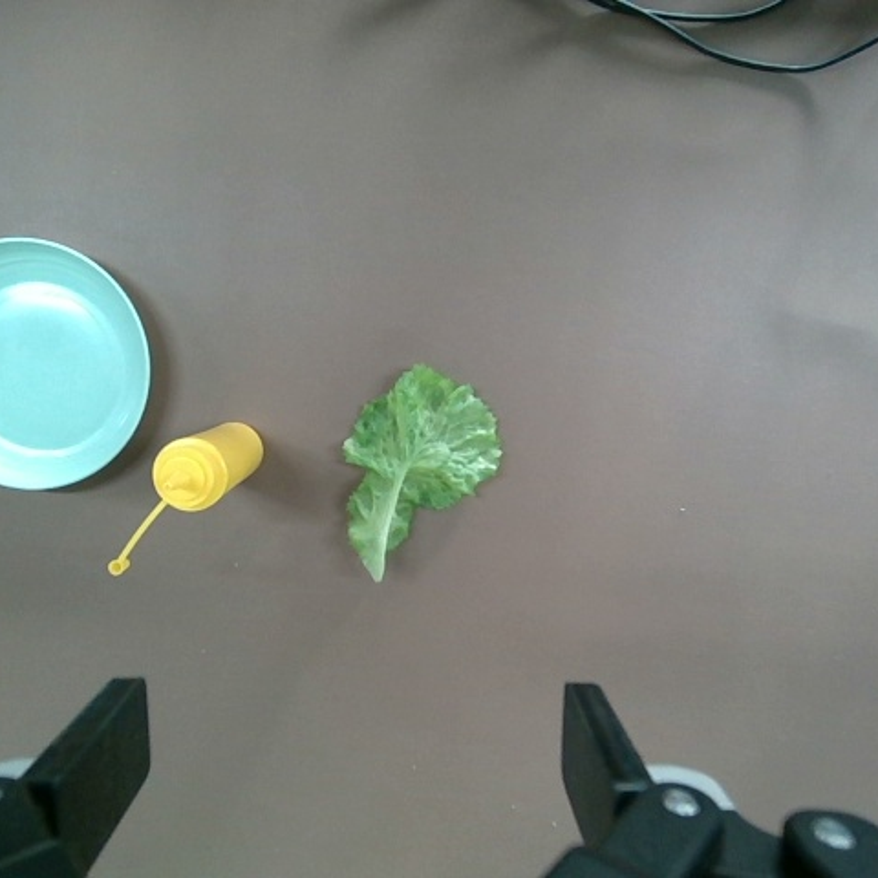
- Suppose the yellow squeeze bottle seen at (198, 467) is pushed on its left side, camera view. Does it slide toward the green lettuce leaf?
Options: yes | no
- yes
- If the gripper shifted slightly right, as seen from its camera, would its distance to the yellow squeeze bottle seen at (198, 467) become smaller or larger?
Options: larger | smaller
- larger
